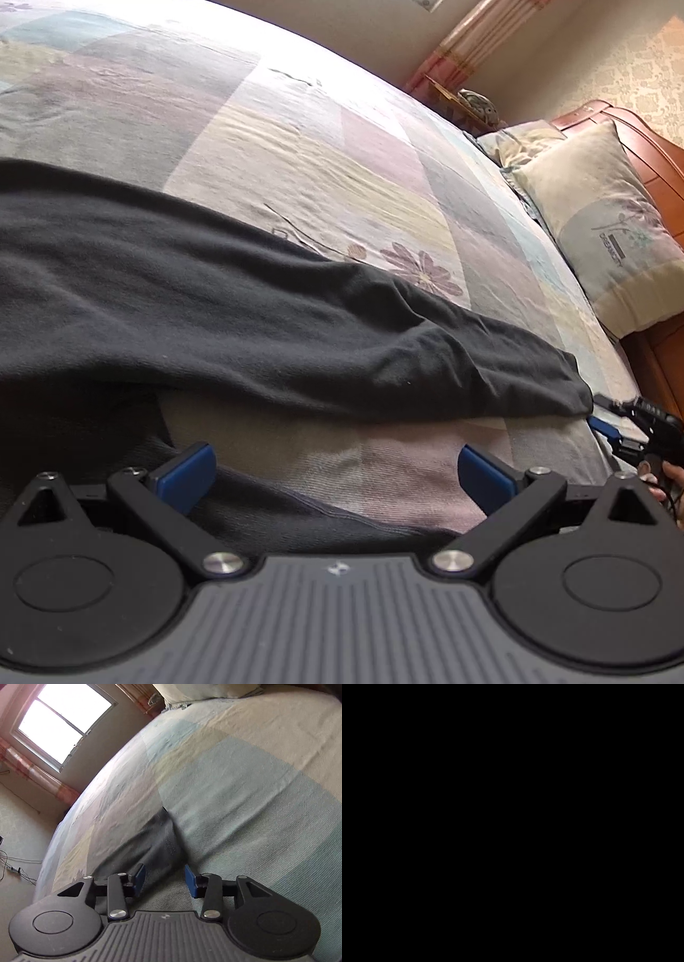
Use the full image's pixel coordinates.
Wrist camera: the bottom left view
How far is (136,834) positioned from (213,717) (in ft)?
1.107

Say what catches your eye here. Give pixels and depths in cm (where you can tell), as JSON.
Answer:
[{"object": "cuff", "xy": [159, 839], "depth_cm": 20.7}, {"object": "bright window", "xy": [62, 724]}]

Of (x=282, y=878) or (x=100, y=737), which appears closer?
(x=282, y=878)

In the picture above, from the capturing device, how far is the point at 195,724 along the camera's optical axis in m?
0.362

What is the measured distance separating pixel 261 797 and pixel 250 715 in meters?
0.225

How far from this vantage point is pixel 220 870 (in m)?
0.137

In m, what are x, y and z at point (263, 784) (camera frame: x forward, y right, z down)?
(0.147, 0.106, -0.051)

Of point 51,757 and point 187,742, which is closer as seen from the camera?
point 187,742

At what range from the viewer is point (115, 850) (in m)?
0.276

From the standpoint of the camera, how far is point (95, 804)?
57.5 centimetres

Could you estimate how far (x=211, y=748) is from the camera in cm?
24.8

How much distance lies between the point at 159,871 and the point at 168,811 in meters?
0.094

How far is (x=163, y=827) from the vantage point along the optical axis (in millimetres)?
215

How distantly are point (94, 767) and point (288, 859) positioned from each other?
252.6 cm

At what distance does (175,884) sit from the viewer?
16.1 centimetres

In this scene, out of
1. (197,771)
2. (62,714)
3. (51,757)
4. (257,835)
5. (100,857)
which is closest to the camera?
(257,835)

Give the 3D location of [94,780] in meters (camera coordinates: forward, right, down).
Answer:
(1.083, -0.544, -0.384)

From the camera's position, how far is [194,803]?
20.7cm
